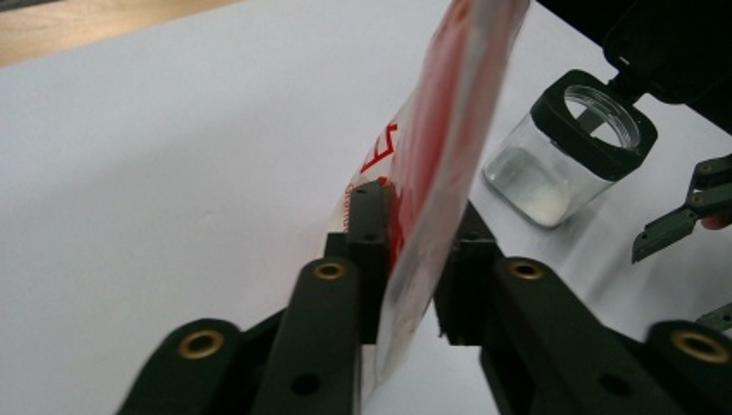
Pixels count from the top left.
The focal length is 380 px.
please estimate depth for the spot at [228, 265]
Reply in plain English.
It's 0.209 m away.

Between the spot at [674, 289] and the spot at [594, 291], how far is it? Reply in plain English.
Close to 0.081 m.

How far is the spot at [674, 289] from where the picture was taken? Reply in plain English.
Close to 0.296 m.

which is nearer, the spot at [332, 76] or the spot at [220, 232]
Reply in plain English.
The spot at [220, 232] is nearer.

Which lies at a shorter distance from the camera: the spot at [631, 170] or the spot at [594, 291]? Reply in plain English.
The spot at [631, 170], by the look of it.

